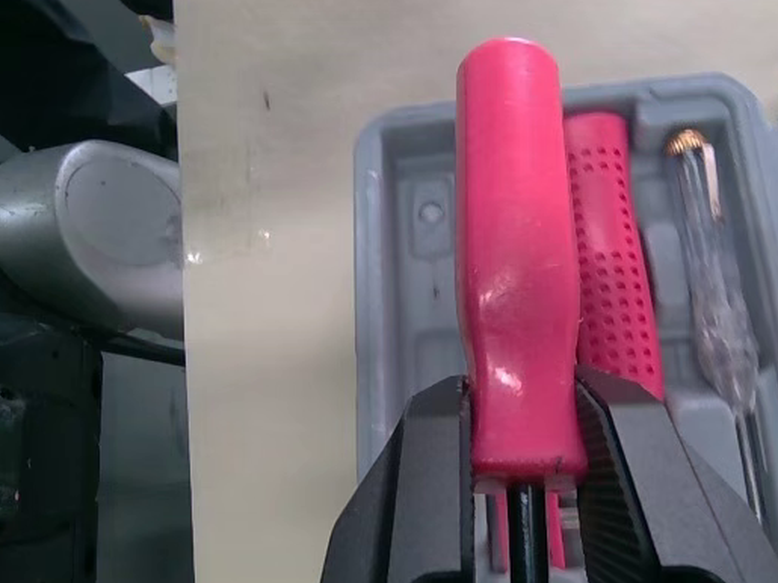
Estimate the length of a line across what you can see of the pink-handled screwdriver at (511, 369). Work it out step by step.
Actual span ≈ 1.6 cm
Opposite edges: (470, 372), (573, 365)
Span in the image = √((573 − 470)² + (372 − 365)²) = 103 px
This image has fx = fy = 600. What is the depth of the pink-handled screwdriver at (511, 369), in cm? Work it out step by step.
Distance = focal length × actual span ÷ span in the image = 600 × 1.6 ÷ 103 = 9.3 cm
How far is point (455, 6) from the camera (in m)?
0.216
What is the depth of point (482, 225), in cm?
9.8
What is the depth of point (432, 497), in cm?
6.6
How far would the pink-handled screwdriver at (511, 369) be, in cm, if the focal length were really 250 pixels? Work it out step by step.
Distance = focal length × actual span ÷ span in the image = 250 × 1.6 ÷ 103 = 3.9 cm
